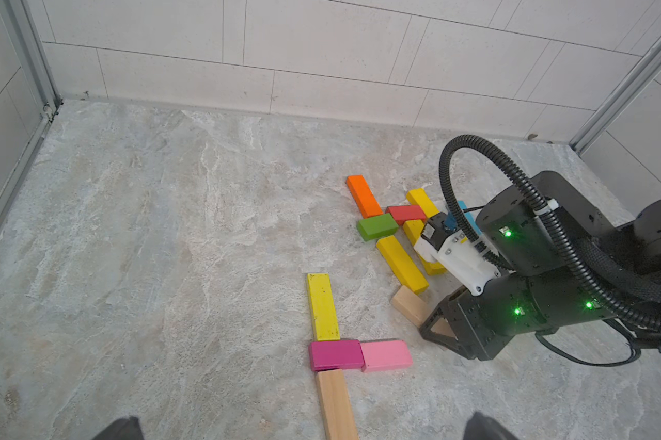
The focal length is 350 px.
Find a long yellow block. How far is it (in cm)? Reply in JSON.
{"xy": [317, 281], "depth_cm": 44.4}
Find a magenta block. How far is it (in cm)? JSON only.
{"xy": [331, 354], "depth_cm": 38.8}
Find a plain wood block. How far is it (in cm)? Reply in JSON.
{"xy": [331, 384], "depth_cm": 37.1}
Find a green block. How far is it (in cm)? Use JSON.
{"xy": [379, 225], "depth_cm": 51.5}
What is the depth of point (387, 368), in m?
0.397
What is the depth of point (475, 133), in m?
0.793
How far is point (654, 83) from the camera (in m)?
0.709
